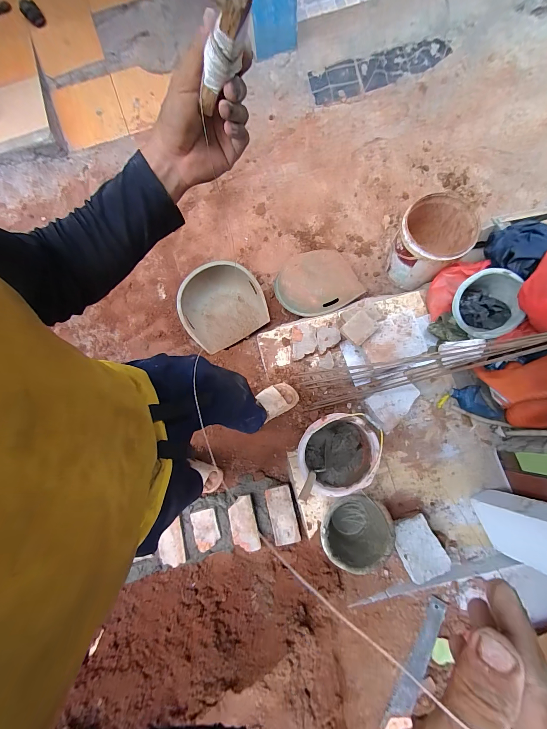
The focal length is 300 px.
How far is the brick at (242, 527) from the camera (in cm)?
124.1
